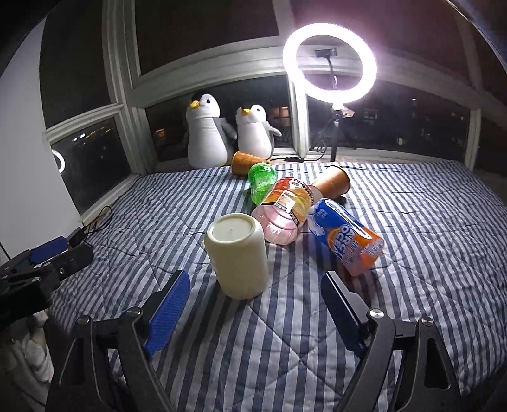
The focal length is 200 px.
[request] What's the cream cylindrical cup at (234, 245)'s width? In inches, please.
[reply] About 2.7 inches
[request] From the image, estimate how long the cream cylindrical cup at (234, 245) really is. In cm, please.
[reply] About 11.7 centimeters
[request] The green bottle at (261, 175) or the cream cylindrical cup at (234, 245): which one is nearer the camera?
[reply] The cream cylindrical cup
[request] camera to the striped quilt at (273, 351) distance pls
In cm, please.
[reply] About 19.0 centimeters
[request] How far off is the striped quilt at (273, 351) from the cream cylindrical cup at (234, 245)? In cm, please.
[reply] About 13.4 centimeters
